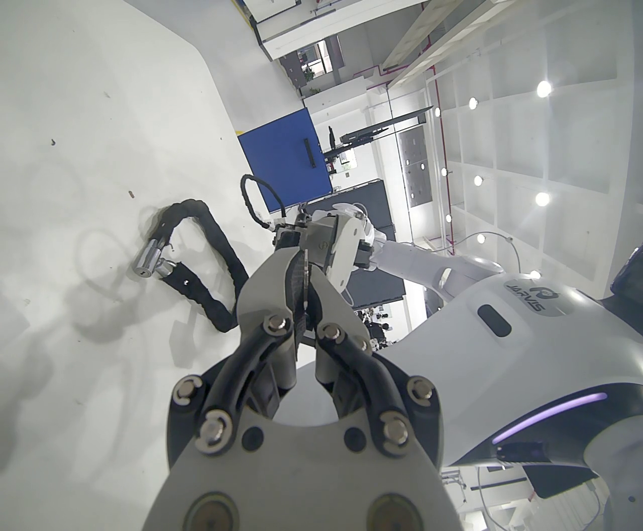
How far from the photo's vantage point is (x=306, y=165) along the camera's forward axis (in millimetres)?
1168

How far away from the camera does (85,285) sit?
0.210 meters

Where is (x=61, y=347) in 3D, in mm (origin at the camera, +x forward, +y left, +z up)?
(178, 196, -62)

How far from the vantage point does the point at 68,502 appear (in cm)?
14.5

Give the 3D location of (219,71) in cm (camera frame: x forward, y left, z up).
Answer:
(257.4, 98.3, 221.6)

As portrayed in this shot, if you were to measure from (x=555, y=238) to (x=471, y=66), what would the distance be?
3.287m

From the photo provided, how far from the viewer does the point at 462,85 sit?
4329 mm

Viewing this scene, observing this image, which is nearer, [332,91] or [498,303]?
[498,303]

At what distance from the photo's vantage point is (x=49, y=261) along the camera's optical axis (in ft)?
0.608

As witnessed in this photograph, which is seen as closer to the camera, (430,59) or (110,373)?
(110,373)

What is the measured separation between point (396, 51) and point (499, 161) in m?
3.354

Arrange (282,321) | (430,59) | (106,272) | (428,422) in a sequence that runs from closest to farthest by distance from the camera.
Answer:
(428,422) → (282,321) → (106,272) → (430,59)

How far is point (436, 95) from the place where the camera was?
206.58 inches

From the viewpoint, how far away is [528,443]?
28.3cm

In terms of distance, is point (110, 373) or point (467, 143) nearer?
point (110, 373)

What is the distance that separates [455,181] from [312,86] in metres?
4.199

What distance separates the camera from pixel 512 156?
3724 mm

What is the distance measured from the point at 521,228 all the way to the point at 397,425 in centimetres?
542.2

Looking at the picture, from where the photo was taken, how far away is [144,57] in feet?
1.236

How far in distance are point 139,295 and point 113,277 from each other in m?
0.034

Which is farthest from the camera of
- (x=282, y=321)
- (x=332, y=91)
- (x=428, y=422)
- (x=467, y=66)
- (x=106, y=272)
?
(x=332, y=91)

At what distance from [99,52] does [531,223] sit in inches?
206.00

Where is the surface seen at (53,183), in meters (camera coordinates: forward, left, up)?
(0.202, 0.232, 0.078)
